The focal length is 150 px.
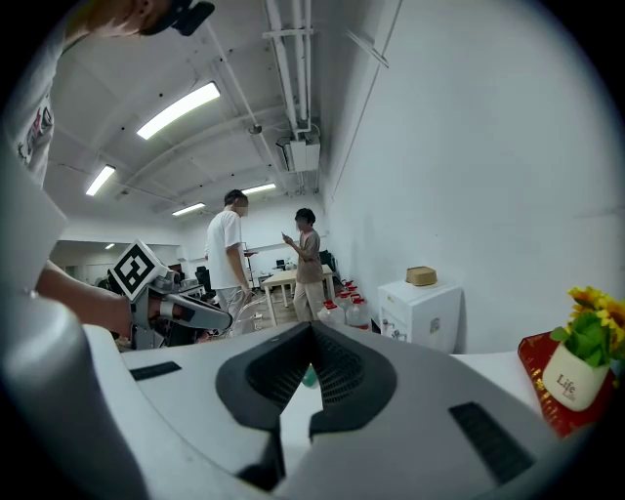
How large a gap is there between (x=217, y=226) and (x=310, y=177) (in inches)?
157.64

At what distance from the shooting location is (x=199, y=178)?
3.498 meters

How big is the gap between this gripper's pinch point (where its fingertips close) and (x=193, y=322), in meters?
0.174

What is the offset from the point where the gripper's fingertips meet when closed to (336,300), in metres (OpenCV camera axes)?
(0.326, 0.593, 1.649)

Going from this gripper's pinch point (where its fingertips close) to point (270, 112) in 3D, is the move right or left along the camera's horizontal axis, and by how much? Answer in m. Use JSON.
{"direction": "left", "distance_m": 0.726}

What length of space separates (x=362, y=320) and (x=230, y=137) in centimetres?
387.1

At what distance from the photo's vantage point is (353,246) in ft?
7.521

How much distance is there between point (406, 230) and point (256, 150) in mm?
3795

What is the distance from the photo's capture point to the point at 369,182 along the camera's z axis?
131.4 cm

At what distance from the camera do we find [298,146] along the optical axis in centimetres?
249.8

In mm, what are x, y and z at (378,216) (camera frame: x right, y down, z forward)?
(622, -294, 1268)

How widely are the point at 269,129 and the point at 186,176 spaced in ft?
9.285

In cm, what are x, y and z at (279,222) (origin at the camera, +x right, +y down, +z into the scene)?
(-114.2, -96.7, 532.8)

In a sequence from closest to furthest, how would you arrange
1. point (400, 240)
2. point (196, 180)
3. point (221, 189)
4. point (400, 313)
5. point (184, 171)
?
point (400, 313) < point (400, 240) < point (184, 171) < point (196, 180) < point (221, 189)

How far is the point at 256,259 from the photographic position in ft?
17.163

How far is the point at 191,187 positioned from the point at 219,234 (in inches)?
169.13

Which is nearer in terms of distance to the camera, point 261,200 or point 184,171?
point 184,171

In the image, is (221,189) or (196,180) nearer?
(196,180)

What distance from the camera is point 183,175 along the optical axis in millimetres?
3081

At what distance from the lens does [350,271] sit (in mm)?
2745

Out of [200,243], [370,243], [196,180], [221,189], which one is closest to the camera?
[370,243]

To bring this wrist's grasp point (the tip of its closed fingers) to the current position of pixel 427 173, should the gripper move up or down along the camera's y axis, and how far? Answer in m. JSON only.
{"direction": "up", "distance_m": 0.432}

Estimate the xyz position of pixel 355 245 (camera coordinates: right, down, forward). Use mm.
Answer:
(671, -40, 2128)

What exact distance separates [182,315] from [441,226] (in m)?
0.923

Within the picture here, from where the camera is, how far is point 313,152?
2.758m

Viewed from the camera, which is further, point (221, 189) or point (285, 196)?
point (285, 196)

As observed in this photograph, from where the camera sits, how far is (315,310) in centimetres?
178.6
